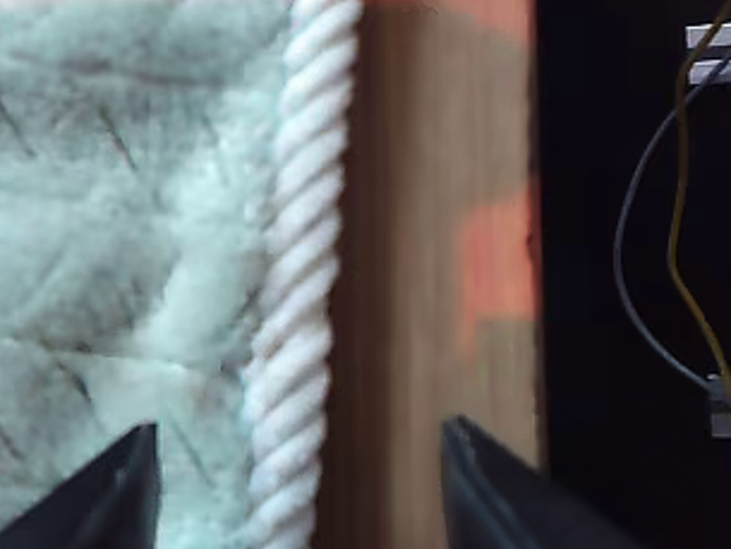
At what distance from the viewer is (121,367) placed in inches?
6.27

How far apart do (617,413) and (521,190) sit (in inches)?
23.83

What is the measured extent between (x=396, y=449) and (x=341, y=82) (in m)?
0.05

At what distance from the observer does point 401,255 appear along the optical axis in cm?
15.7

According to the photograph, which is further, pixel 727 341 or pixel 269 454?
pixel 727 341

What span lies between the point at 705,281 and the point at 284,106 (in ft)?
2.00

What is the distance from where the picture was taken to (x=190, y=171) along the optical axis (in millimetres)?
158

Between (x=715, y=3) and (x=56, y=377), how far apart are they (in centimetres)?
65.5

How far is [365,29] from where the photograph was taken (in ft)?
0.52

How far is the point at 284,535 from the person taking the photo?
156 millimetres

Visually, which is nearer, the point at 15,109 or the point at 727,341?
the point at 15,109

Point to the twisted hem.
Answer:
(305, 233)

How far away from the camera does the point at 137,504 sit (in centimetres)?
11.6

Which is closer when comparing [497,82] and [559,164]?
[497,82]

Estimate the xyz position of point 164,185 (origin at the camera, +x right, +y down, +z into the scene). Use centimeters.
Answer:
(-3.0, -1.3, 15.9)

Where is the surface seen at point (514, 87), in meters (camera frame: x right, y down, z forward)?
(0.021, -0.027, 0.156)

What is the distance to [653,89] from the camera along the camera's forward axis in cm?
73.0

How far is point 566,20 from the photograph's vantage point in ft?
2.44
